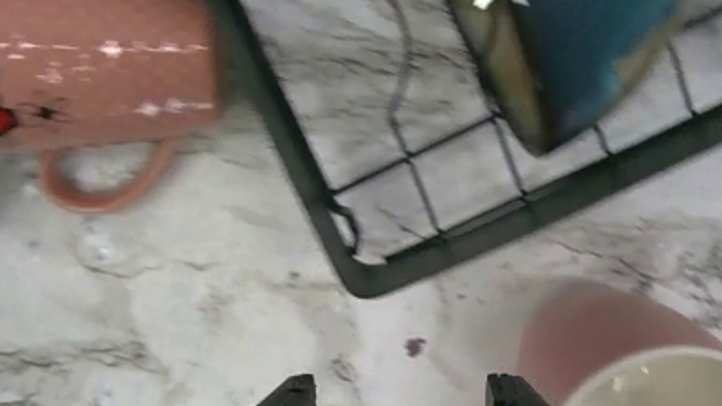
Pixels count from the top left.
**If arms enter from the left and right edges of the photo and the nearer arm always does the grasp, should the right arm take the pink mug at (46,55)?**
No.

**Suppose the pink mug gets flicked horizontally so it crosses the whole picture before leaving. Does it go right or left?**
Right.

